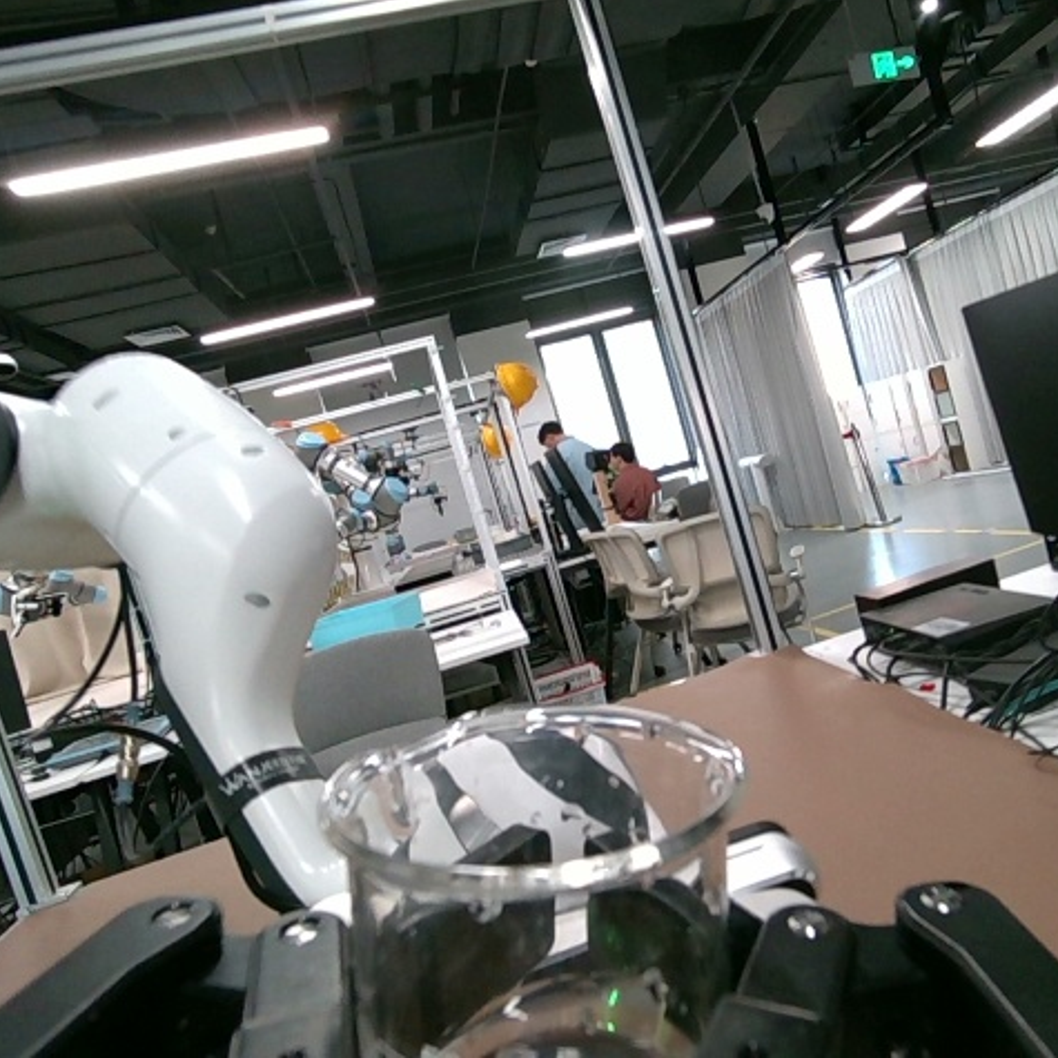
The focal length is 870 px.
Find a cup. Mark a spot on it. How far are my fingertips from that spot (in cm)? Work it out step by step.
Where the fingertips would meet: pixel (574, 841), depth ≈ 16.4 cm
Cup: pixel (515, 923), depth ≈ 9.7 cm
Forward = object depth − fingertip depth = 9.7 − 16.4 = -6.7 cm
Right of the fingertips ≈ -0.2 cm
Down from the fingertips ≈ -1.5 cm
Straight-line distance = √(forward² + right² + down²) = √((-6.7)² + (-0.2)² + (-1.5)²) = 6.9 cm
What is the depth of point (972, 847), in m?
0.69
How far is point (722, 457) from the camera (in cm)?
143.1
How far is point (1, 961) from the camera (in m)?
1.03
